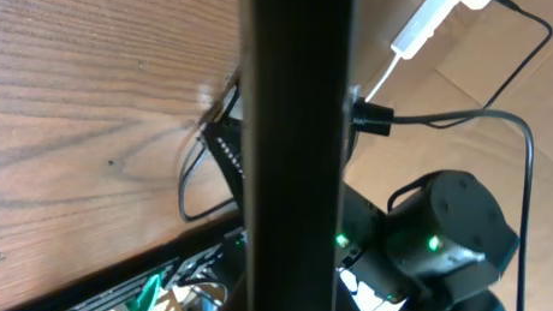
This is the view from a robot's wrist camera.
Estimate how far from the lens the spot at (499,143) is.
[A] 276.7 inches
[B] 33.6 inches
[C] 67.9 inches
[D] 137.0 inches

[B] 33.6 inches

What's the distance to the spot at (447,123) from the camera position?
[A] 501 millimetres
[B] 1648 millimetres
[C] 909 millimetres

[C] 909 millimetres

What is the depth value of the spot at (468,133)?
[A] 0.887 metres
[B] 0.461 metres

[A] 0.887 metres

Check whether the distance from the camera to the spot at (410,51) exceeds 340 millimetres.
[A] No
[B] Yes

[B] Yes

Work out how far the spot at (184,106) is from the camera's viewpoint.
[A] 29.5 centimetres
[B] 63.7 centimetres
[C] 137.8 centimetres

[A] 29.5 centimetres

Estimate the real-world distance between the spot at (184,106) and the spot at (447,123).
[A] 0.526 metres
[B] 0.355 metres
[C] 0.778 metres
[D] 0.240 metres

[C] 0.778 metres

